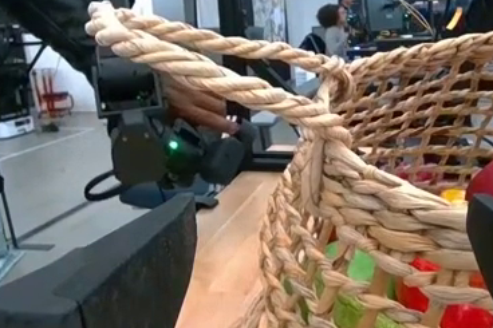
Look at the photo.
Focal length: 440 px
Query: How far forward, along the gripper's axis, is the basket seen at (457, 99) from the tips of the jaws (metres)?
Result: 0.280 m.
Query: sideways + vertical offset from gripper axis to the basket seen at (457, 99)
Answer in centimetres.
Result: The alignment correction needed for the basket seen at (457, 99) in the gripper frame is 13.2 cm to the right and 5.1 cm down.
